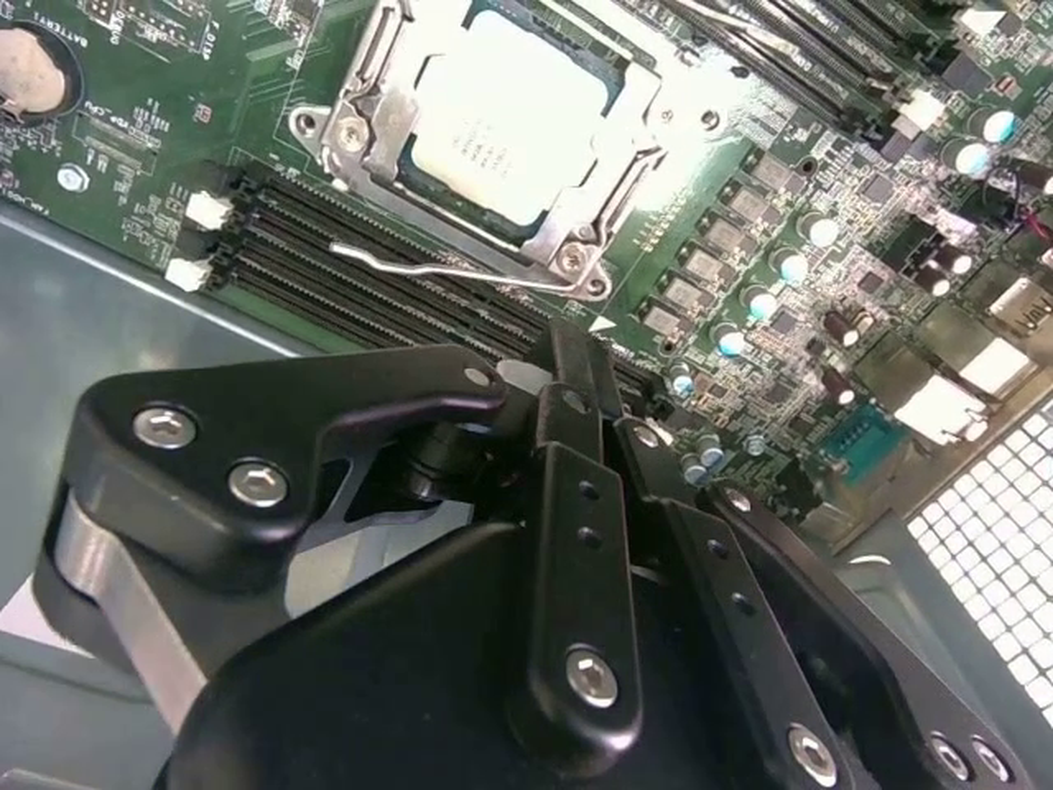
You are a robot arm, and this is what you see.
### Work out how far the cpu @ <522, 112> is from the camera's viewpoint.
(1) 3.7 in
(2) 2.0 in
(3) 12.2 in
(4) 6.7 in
4

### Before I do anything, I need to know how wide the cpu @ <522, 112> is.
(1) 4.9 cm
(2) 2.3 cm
1

